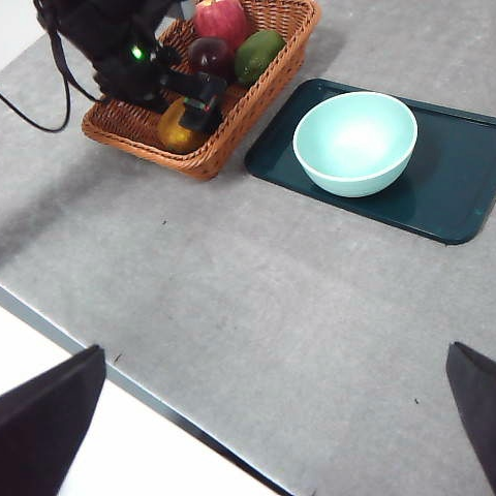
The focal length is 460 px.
Measured side to side, is the mint-green bowl larger than 200 millimeters? Return a boolean. False
depth of the mint-green bowl
[mm] A rough figure will do. 508 millimeters
